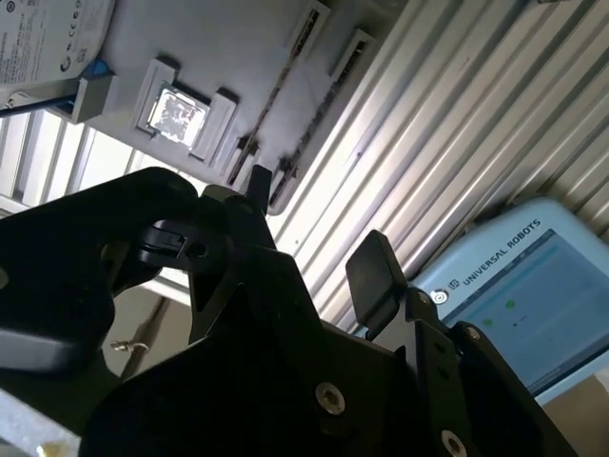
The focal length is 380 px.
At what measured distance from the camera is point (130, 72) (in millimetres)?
271

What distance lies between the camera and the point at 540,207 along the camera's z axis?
297 mm

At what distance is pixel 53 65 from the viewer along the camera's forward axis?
8.57 inches

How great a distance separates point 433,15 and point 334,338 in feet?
0.862

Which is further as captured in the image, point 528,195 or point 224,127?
point 528,195

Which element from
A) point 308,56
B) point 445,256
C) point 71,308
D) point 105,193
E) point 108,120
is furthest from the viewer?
point 445,256

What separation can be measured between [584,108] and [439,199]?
0.422 ft

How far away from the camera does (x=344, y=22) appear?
0.256 m

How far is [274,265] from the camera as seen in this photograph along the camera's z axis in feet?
0.302

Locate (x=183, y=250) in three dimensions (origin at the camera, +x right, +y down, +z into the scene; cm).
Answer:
(-3.2, 0.6, 10.1)

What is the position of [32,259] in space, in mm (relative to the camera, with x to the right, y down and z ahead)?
(-48, 6, 66)

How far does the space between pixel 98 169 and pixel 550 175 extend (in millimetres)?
385

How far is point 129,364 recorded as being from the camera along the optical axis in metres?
0.490

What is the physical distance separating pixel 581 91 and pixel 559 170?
6.4 centimetres

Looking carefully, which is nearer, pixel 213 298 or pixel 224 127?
pixel 213 298

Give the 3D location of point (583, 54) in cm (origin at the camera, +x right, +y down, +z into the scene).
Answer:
(20.6, -12.8, 27.4)

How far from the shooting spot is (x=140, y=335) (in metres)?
0.526

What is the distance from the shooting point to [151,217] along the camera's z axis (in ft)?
0.310

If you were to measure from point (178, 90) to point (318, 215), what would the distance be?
0.496ft

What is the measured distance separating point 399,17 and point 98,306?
0.274m

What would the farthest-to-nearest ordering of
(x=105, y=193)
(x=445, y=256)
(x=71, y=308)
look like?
1. (x=445, y=256)
2. (x=105, y=193)
3. (x=71, y=308)

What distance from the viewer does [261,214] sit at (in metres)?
0.116

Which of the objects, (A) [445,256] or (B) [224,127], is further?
(A) [445,256]
